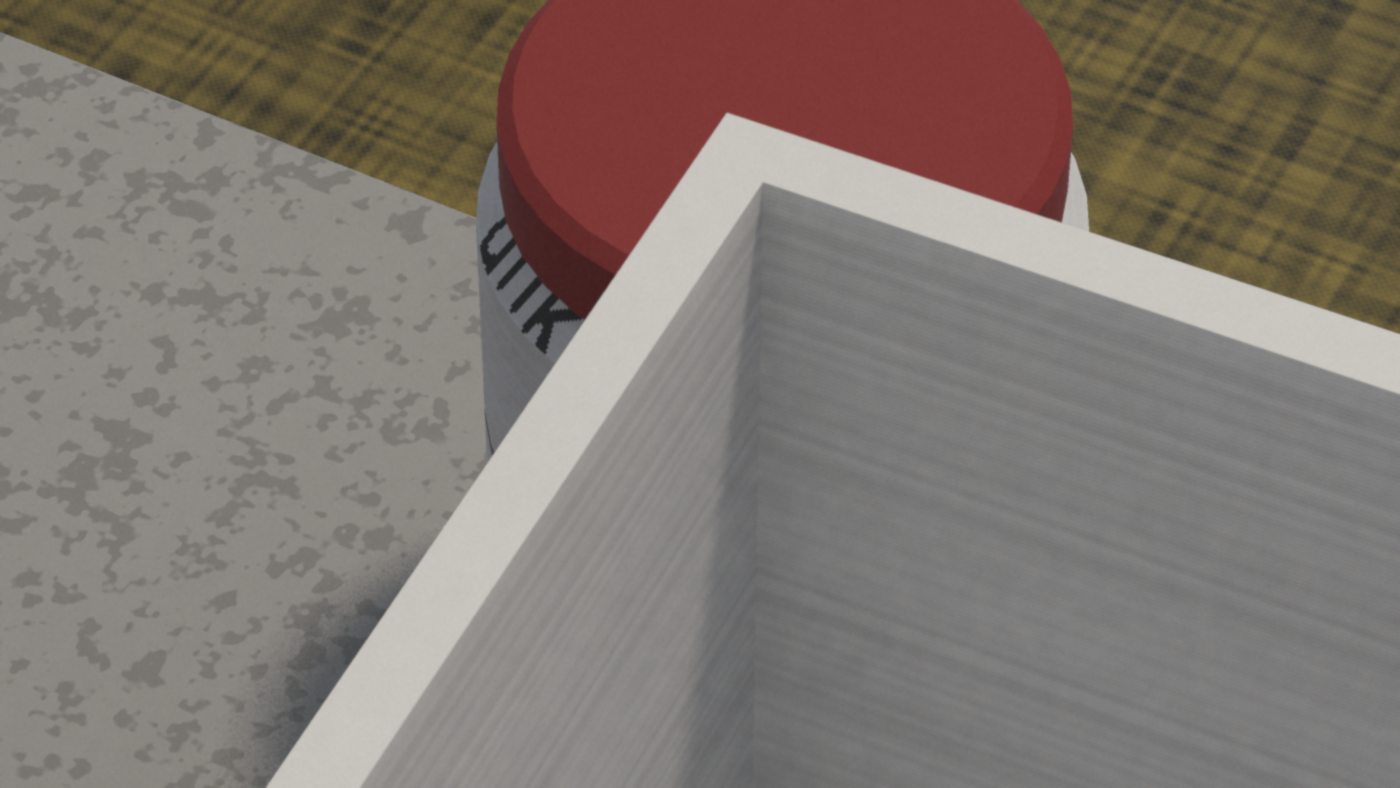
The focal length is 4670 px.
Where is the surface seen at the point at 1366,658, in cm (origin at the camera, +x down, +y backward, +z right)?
(2.8, -48.5, 6.9)

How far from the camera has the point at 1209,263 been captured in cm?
157.2

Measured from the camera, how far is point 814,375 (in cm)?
49.3

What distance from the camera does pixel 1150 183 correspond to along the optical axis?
5.243 ft

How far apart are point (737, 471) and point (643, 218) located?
61 millimetres

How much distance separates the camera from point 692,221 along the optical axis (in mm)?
472

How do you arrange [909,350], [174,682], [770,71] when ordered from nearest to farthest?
[909,350]
[770,71]
[174,682]

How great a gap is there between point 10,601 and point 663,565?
0.20 metres

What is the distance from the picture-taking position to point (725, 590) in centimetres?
51.2

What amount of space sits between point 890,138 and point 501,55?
1.09 meters

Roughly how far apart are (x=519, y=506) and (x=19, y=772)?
213 millimetres

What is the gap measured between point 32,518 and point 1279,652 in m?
0.24

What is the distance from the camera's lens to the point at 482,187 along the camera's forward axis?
585mm

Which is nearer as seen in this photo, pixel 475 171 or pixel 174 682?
pixel 174 682

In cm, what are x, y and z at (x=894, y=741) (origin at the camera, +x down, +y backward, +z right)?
(4.0, -53.1, 2.2)

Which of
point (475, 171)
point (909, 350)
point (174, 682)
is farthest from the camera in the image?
point (475, 171)

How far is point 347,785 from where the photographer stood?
0.42 metres

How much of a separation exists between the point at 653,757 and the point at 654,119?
93 mm

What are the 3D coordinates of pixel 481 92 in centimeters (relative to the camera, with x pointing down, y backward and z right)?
(-10.5, -162.8, -7.6)

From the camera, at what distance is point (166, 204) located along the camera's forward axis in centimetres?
71.6

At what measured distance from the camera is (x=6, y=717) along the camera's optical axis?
64.7 centimetres

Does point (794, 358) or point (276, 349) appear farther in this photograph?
point (276, 349)
